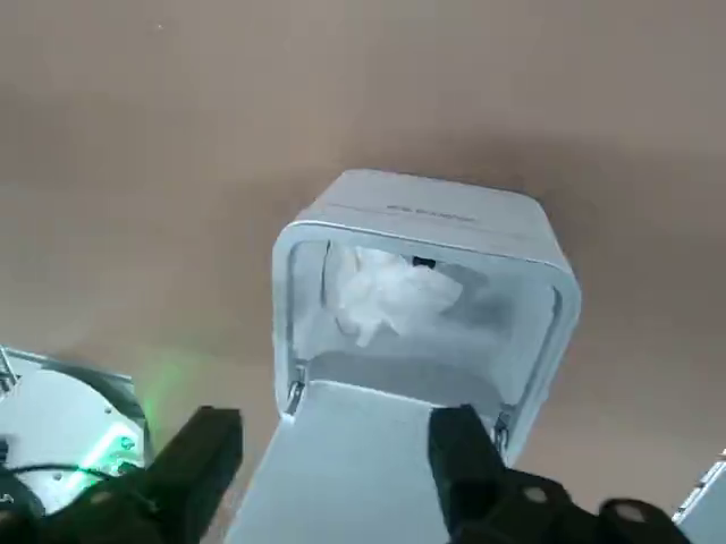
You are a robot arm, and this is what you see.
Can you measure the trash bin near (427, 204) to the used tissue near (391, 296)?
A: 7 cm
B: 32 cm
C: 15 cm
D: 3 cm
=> A
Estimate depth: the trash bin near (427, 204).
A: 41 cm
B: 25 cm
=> B
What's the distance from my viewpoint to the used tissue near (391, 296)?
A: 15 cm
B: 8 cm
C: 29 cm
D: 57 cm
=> C
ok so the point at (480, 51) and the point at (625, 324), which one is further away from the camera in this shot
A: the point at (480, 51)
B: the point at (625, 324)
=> B
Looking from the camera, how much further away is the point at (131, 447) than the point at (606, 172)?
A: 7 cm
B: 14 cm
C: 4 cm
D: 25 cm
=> D
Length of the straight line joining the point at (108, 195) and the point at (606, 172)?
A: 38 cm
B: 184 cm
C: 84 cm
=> A
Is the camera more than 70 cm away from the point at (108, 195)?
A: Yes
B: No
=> B
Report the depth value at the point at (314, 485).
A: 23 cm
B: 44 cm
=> A
